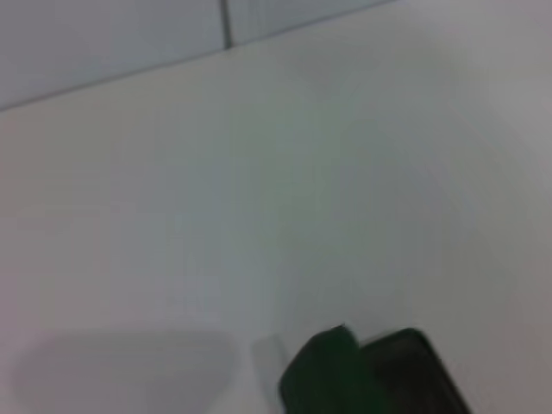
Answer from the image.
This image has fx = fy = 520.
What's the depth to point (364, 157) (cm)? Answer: 37.0 cm
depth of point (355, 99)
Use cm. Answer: 39.9 cm
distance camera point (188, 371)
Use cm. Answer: 29.4 cm
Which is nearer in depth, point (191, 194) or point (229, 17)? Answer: point (191, 194)
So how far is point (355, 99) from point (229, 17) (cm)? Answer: 11.8 cm
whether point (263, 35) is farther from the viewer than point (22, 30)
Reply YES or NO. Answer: YES
